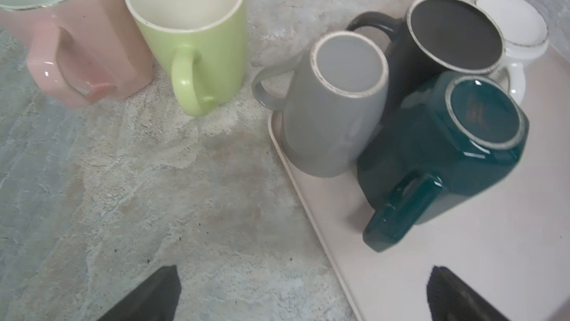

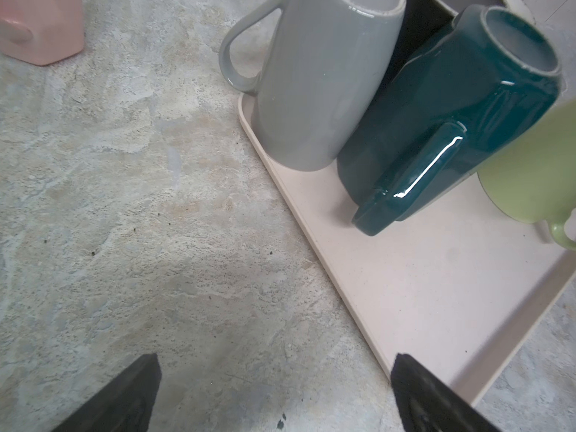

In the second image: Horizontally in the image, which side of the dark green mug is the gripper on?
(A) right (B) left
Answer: (B)
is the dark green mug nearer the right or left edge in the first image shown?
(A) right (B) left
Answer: (A)
